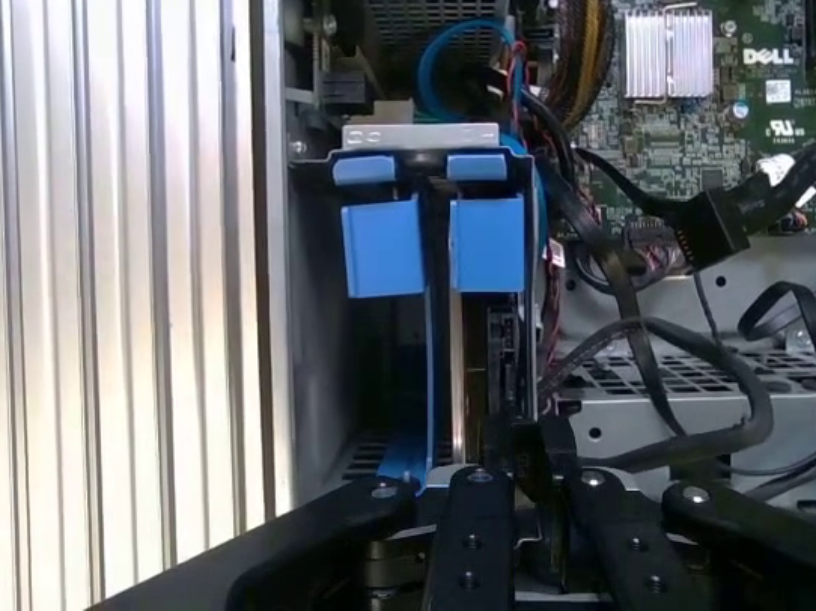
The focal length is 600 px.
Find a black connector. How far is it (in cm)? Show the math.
Location: (709, 223)
Edges: (695, 197), (725, 260)
Apparent span = sqrt((725 - 695)^2 + (260 - 197)^2) = 70 px
Physical span ≈ 1.4 cm
Depth = focal length * physical span / apparent span = 600 * 1.4 / 70 = 12.0 cm
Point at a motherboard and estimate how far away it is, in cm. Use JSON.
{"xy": [803, 62], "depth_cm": 30.2}
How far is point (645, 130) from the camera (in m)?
0.302
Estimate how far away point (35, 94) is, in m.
0.318
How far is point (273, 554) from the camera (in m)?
0.087
